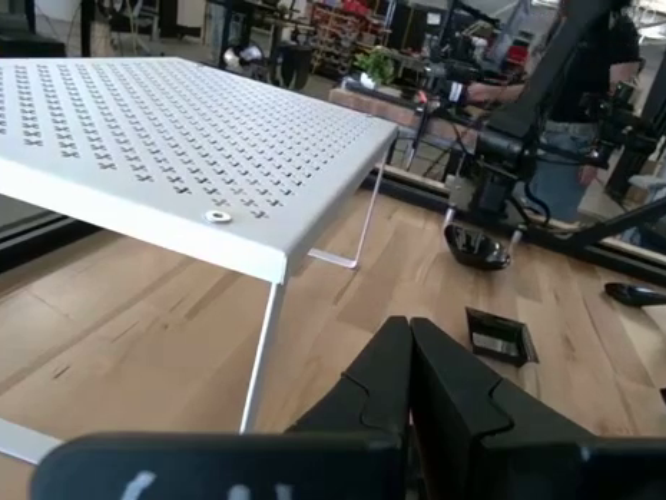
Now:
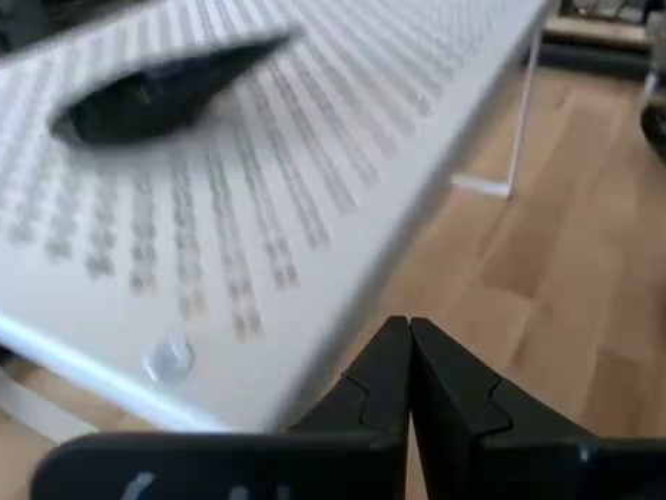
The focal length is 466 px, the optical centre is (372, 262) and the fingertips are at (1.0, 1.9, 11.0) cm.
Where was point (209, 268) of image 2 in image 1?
[223, 191]
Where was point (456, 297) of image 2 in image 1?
[318, 328]
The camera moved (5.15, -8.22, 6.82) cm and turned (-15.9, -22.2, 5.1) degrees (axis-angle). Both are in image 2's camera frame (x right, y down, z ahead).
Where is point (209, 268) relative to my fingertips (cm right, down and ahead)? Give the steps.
Same point in image 1: (223, 191)
Lens distortion: small
With the camera's turn undone = (223, 191) rotated by (15.9, 22.2, -5.1) degrees = (393, 61)
Disparity in y = 61 − 268 = -207 px
Pixels from centre = 61 − 262 = -201 px
Depth = (focal length × move down − pixels from centre × move ahead) ÷ disparity = (466 × (-8.22) − (-201) × 6.82) ÷ (-207) = (-3830.52 − (-1370.82)) ÷ (-207) = -2459.7 ÷ (-207) = 11.9 cm
Right of the camera = (x − centre x) × depth ÷ focal length = (209 − 372) × 11.9 ÷ 466 = -4.2 cm
Down from the camera = (y − centre y) × depth ÷ focal length = (268 − 262) × 11.9 ÷ 466 = 0.2 cm
Offset = (right, down, depth) − fingertips = (-4.2, 0.2, 11.9) − (1.0, 1.9, 11.0) = (-5.2, -1.7, 0.9) cm
Between the fingers? no
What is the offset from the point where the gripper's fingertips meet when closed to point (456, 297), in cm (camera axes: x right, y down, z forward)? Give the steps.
Same point in image 1: (318, 328)
Lens distortion: small
With the camera's turn undone = (318, 328) rotated by (15.9, 22.2, -5.1) degrees = (503, 193)
Disparity in y = 193 − 297 = -104 px
Pixels from centre = 193 − 262 = -69 px
Depth = (focal length × move down − pixels from centre × move ahead) ÷ disparity = (466 × (-8.22) − (-69) × 6.82) ÷ (-104) = (-3830.52 − (-470.58)) ÷ (-104) = -3359.94 ÷ (-104) = 32.3 cm
Right of the camera = (x − centre x) × depth ÷ focal length = (456 − 372) × 32.3 ÷ 466 = 5.8 cm
Down from the camera = (y − centre y) × depth ÷ focal length = (297 − 262) × 32.3 ÷ 466 = 2.4 cm
Offset = (right, down, depth) − fingertips = (5.8, 2.4, 32.3) − (1.0, 1.9, 11.0) = (4.8, 0.5, 21.3) cm
Between the fingers? no
